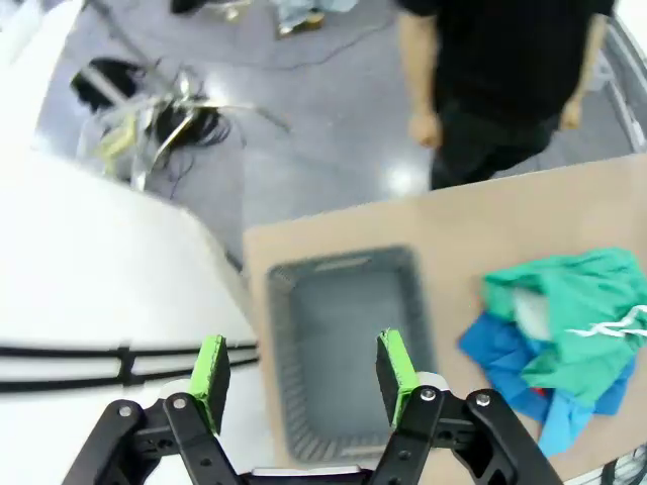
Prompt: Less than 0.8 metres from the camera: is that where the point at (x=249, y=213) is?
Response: No

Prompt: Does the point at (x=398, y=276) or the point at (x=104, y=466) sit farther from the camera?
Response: The point at (x=398, y=276)

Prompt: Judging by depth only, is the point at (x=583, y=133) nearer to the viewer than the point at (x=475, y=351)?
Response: No

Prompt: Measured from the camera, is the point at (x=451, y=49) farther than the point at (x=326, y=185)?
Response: No

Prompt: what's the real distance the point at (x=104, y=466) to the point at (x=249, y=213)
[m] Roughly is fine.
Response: Approximately 1.64 metres

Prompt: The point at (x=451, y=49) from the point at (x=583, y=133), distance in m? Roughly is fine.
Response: Approximately 1.43 metres

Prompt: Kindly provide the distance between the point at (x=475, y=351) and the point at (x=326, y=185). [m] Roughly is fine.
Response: Approximately 1.19 metres

